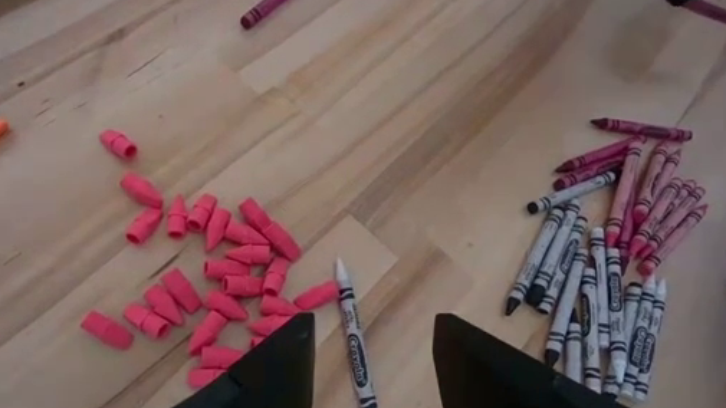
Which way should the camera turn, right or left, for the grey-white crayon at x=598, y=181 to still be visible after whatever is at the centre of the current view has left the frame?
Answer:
right
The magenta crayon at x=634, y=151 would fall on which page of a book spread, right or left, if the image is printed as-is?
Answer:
right
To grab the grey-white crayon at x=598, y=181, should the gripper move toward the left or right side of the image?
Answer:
right
